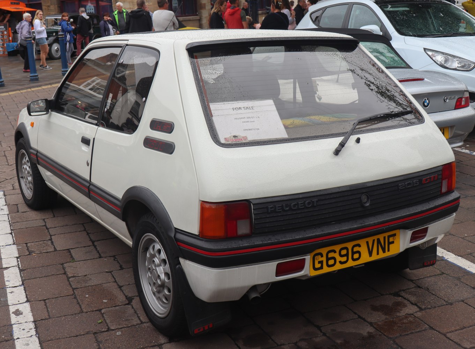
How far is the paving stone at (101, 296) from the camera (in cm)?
356.2
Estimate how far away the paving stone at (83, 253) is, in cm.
428.5
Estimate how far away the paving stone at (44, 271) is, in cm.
396.5
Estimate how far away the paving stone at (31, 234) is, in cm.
469.9
